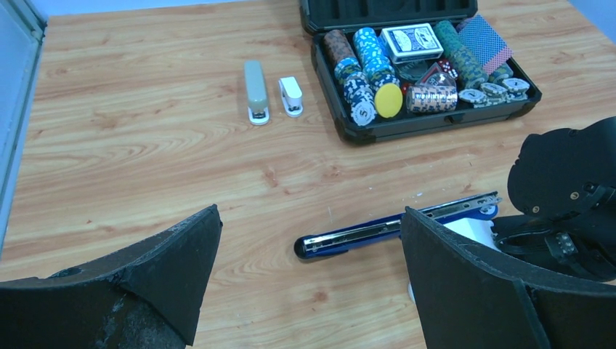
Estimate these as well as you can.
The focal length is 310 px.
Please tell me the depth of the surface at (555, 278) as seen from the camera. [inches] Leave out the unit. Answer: 2.9
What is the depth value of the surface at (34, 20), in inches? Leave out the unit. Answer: 22.2
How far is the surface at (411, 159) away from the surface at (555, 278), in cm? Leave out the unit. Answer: 40.8
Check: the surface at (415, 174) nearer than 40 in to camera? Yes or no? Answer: yes
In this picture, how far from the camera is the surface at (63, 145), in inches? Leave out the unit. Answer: 17.1
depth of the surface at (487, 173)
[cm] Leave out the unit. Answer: 46.8
